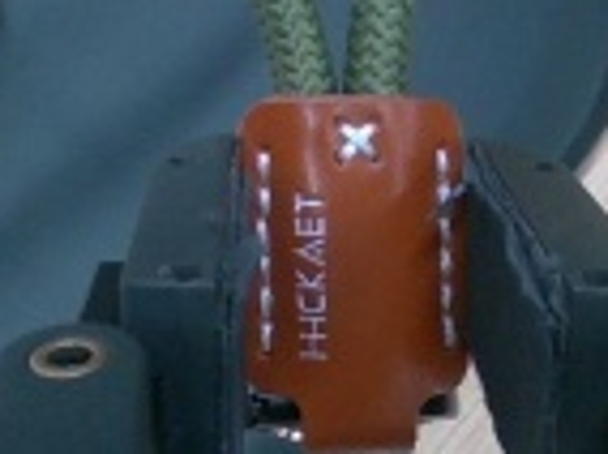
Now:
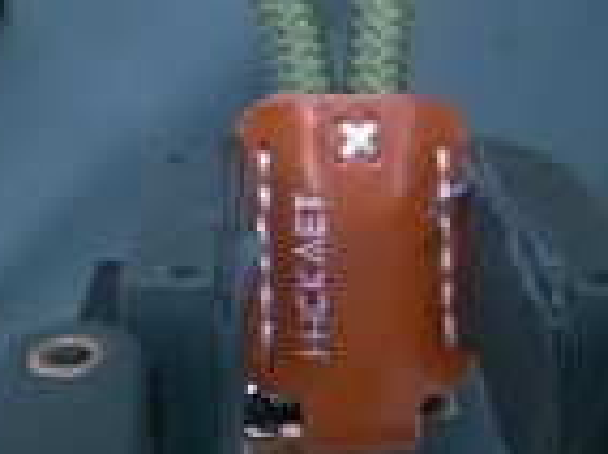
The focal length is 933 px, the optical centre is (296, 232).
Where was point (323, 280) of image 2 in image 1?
moved
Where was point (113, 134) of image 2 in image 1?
[84, 125]
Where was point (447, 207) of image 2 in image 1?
moved
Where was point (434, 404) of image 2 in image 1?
on the gripper
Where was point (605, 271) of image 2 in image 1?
on the gripper
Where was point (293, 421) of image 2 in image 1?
on the gripper
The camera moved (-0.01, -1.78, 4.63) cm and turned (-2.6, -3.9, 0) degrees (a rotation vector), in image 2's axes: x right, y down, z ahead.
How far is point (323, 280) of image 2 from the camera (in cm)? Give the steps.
Match in image 1: it moved, so can't triangulate
Depth ≈ 9.8 cm
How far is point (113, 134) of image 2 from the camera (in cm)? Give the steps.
Match in image 1: (84, 125)
Lens distortion: small
Without the rotation = (84, 125) rotated by (2.6, 3.9, 0) degrees = (149, 84)
Shift in y = 84 - 134 = -50 px
Pixels from centre = 84 - 232 = -148 px
Depth = (focal length × move down - pixels from centre × move ahead) / shift = (933 × (-1.78) - (-148) × 4.63) / (-50) = (-1660.74 - (-685.24)) / (-50) = -975.5 / (-50) = 19.5 cm
